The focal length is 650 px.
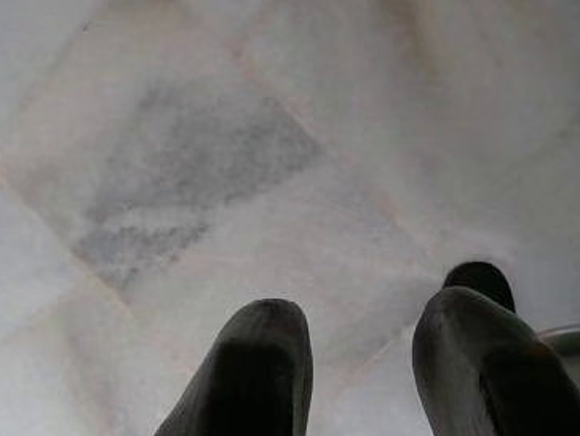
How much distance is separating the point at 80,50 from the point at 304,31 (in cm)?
23.1

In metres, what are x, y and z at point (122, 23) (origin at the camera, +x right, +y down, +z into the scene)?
(-0.171, -0.198, 0.689)

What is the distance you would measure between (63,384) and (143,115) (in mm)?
291

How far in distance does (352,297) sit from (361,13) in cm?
28.5

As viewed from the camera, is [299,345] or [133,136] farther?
[133,136]

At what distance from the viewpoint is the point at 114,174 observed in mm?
680

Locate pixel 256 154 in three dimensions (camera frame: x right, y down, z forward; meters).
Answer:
(-0.034, -0.064, 0.665)

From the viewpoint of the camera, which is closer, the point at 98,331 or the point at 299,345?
the point at 299,345

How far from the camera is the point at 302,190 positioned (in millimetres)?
657

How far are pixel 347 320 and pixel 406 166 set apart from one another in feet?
0.54

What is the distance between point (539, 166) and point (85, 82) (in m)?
0.47

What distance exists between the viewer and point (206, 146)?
67.1 cm

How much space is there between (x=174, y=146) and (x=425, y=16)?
283mm

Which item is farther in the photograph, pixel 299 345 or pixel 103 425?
pixel 103 425

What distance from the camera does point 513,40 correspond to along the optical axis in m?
0.65

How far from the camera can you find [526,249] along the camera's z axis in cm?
62.5

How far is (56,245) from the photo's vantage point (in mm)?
682

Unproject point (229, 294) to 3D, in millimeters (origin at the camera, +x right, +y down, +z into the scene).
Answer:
(-62, 78, 659)

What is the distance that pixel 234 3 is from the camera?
67.8 centimetres

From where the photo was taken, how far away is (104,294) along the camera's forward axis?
2.209 ft

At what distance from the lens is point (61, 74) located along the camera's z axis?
69.3cm
